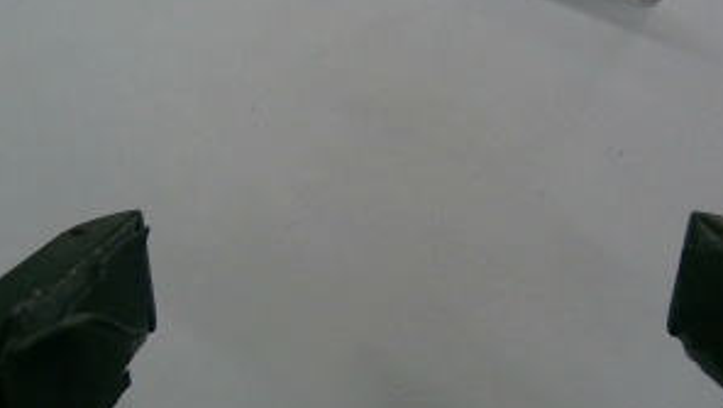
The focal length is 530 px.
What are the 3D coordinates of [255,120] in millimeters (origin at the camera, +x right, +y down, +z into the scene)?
(-43, -33, 213)

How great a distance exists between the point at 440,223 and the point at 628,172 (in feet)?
0.247

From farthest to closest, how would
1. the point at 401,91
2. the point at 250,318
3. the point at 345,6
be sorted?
the point at 345,6 > the point at 401,91 > the point at 250,318

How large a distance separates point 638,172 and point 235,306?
15.4 cm

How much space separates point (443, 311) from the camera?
0.566 feet

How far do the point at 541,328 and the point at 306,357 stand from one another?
7.5cm

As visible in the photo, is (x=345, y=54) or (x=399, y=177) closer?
(x=399, y=177)

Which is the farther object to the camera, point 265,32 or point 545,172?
point 265,32

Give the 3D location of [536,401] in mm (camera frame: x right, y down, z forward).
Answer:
(52, 59, 158)

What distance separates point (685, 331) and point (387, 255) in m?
0.107

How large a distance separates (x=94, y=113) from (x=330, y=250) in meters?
0.117

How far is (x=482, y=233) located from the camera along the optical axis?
187mm

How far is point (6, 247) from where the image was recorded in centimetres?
18.6

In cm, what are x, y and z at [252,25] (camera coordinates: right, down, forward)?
(-5.0, -8.1, 24.1)

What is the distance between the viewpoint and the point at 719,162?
20.1cm

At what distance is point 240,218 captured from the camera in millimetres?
191

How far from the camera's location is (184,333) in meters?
0.170

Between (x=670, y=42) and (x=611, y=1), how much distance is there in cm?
3.4

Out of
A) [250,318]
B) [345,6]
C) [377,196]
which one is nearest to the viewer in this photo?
[250,318]

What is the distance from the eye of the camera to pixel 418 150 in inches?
8.08

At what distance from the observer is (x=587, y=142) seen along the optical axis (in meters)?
0.206

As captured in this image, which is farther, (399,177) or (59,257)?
(399,177)

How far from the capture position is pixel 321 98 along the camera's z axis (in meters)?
0.218
